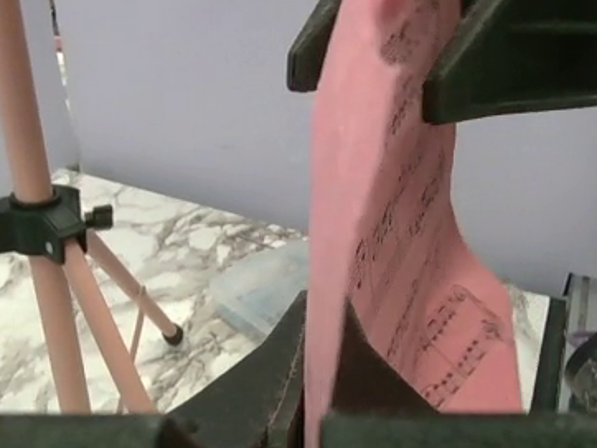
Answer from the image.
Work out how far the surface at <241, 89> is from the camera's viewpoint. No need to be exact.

85 centimeters.

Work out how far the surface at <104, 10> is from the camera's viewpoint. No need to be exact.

89 centimeters.

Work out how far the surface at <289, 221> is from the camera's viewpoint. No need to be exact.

91 centimeters.

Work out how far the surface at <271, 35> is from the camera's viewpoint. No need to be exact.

80 centimeters.

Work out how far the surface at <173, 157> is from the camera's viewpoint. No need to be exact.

95 centimeters.

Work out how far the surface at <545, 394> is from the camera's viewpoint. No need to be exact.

62 centimeters.

